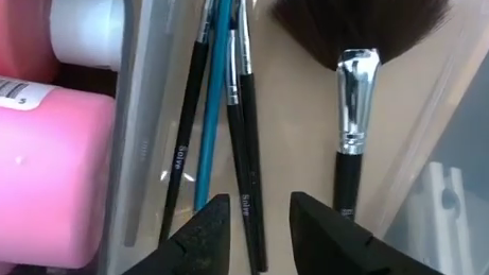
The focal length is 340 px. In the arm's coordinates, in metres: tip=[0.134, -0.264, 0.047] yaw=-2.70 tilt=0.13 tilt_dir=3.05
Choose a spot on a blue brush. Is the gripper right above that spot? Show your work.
Blue brush: pixel (208, 139)
Spot straight below the gripper: (239, 144)
Error right in the image ≈ -0.013 m
Error up in the image ≈ 0.002 m
Image right, in the arm's axes = (cos(yaw), sin(yaw)) = (cos(-2.70), sin(-2.70)) = (-0.904, -0.427)
Image up, in the arm's axes = (-sin(yaw), cos(yaw)) = (0.427, -0.904)
Move = error right × image right + error up × image up = -0.013 × (-0.904, -0.427) + 0.002 × (0.427, -0.904) = (0.013, 0.004) m
New position = tip + move = (0.134, -0.264) + (0.013, 0.004) = (0.147, -0.260) m
Length of the move = √(0.013² + 0.004²) = 0.014 m
Lined up (within 0.02 m)? 0.014 < 0.02, so yes
